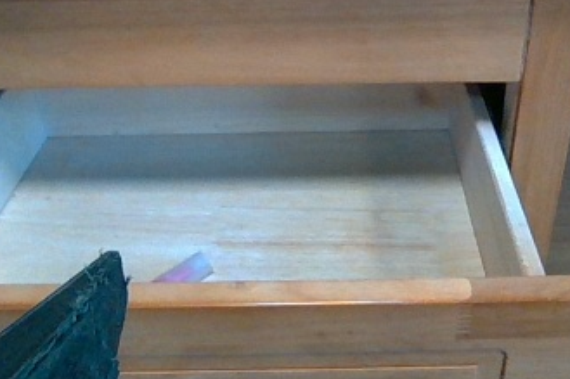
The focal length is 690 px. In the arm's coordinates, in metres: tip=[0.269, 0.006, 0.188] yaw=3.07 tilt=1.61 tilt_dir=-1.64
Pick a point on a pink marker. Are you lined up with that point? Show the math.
Pink marker: pixel (186, 269)
Spot straight below the gripper: below the picture
Offset right in the picture ≈ -0.111 m
Offset up in the picture ≈ 0.250 m
Picture right, in the arm's axes = (cos(yaw), sin(yaw)) = (cos(3.07), sin(3.07)) = (-0.997, 0.072)
Picture up, in the arm's axes = (-sin(yaw), cos(yaw)) = (-0.072, -0.997)
Move = offset right × picture right + offset up × picture up = -0.111 × (-0.997, 0.072) + 0.250 × (-0.072, -0.997) = (0.093, -0.257) m
Target = tip + move = (0.269, 0.006) + (0.093, -0.257) = (0.362, -0.251) m
Distance to move = √(0.093² + (-0.257)²) = 0.273 m
Lined up (within 0.02 m)? 0.273 ≥ 0.02, so no
